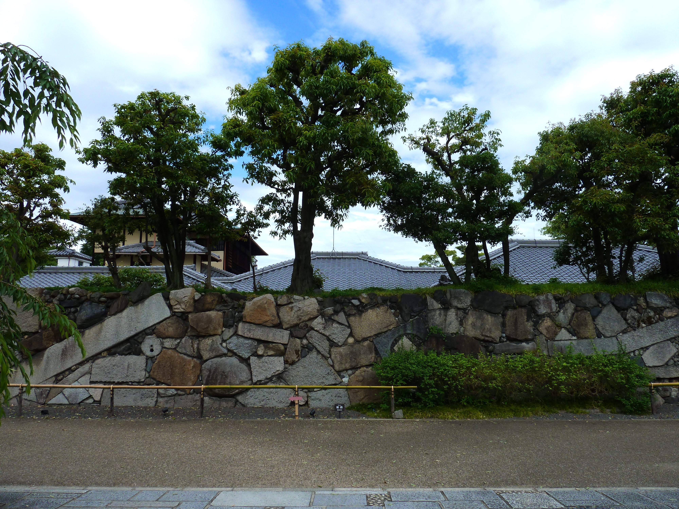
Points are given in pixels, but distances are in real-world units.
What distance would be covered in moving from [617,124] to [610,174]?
1.61 metres

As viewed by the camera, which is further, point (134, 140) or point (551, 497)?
point (134, 140)

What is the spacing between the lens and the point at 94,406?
8.15 meters

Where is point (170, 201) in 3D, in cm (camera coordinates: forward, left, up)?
(926, 347, 108)

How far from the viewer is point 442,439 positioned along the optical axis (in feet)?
19.9

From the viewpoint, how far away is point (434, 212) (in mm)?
9281

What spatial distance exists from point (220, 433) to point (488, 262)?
6.28 metres

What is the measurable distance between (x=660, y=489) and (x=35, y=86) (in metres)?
6.68

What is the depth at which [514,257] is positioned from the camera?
19.0 meters

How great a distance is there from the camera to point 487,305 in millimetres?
8539

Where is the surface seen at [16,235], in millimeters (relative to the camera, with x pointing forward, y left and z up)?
(3662, 2626, 158)

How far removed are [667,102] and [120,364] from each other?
11713 millimetres

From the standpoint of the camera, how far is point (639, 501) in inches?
158

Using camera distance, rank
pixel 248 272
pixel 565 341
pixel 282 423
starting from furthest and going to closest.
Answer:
pixel 248 272 > pixel 565 341 > pixel 282 423

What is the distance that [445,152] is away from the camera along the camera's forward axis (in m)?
9.56

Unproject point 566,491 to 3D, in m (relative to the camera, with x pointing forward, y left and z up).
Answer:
(4.30, -2.16, -2.26)

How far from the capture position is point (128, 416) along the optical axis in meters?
7.55

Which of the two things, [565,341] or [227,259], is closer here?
[565,341]

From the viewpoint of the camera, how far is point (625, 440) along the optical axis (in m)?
5.98

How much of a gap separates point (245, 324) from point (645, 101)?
31.1ft

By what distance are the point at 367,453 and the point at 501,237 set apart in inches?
203

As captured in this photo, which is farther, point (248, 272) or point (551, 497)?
point (248, 272)

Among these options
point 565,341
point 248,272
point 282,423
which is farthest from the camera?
point 248,272
